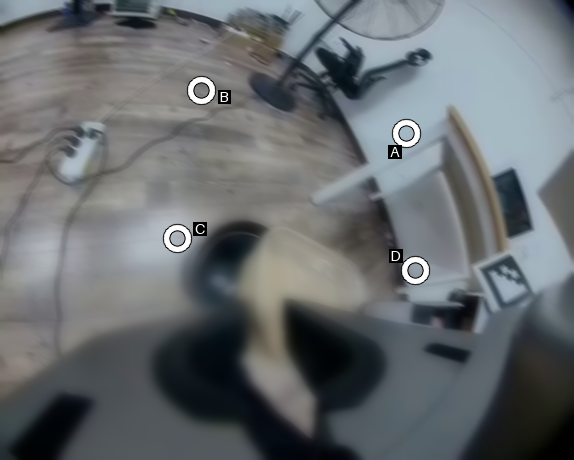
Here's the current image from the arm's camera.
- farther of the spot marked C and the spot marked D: The spot marked D
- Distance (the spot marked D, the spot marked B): 227.7 centimeters
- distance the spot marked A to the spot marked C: 205.6 centimeters
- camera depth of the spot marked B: 65.8 centimeters
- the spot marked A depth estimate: 134.3 centimeters
